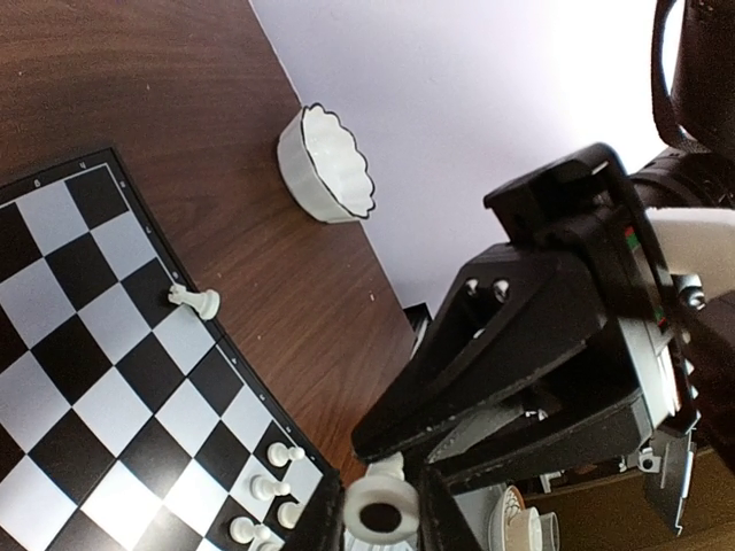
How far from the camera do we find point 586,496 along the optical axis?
2344mm

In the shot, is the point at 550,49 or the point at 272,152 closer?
the point at 272,152

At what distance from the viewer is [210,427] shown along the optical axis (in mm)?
196

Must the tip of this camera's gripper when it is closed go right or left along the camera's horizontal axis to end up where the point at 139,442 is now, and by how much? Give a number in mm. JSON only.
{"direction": "left", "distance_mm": 117}

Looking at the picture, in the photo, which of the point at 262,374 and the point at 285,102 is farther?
the point at 285,102

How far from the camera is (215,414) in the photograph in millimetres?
202

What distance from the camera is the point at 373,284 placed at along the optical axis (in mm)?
487

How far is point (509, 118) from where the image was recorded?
458 millimetres

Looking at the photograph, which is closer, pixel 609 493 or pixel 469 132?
pixel 469 132

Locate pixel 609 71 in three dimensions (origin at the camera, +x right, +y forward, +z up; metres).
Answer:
(0.303, 0.391, 0.281)

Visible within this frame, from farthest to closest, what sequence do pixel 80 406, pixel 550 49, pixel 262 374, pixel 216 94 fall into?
pixel 550 49 → pixel 216 94 → pixel 262 374 → pixel 80 406

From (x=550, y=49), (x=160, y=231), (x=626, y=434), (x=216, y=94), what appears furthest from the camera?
(x=550, y=49)

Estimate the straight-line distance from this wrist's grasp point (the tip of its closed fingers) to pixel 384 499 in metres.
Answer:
0.013

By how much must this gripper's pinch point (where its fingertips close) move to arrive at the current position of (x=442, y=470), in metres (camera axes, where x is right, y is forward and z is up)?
(0.017, 0.006, 0.002)

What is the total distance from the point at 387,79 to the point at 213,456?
48.2 centimetres

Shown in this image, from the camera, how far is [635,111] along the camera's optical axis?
0.404m

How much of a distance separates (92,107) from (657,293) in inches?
12.05

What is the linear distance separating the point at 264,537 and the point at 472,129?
498 mm

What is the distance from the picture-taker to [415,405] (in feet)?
0.322

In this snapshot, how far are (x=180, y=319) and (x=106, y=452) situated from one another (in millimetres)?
88

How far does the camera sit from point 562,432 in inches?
3.51

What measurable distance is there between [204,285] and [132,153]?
0.345 feet

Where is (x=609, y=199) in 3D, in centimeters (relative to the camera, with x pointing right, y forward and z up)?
(6.2, 8.9, 2.3)

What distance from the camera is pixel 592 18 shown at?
365 millimetres

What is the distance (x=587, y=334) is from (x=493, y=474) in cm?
4.7

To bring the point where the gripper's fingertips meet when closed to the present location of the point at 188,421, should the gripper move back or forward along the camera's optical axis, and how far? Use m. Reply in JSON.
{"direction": "forward", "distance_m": 0.091}

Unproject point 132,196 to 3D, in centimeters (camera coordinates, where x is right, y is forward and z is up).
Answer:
(-14.4, 19.1, 5.2)
